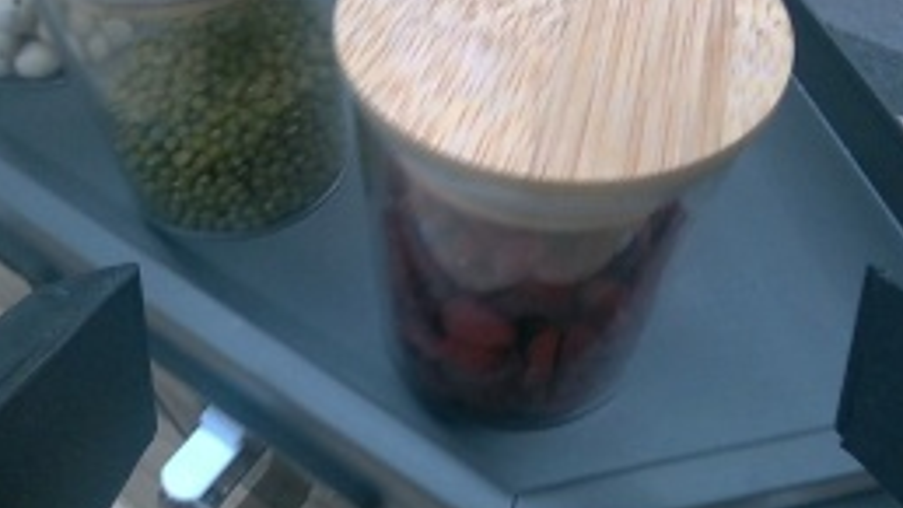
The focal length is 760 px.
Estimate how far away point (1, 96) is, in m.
0.226
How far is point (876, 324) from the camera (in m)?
0.089
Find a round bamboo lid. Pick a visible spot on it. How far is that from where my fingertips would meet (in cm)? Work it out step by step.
Where the fingertips would meet: at (488, 301), depth ≈ 11.2 cm
Round bamboo lid: at (561, 29), depth ≈ 11.8 cm
Forward = object depth - fingertip depth = 11.8 - 11.2 = 0.6 cm
Right of the fingertips ≈ 1.2 cm
Down from the fingertips ≈ -4.2 cm
Total distance = sqrt(forward^2 + right^2 + down^2) = sqrt(0.6^2 + 1.2^2 + (-4.2)^2) = 4.4 cm
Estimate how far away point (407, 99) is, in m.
0.110
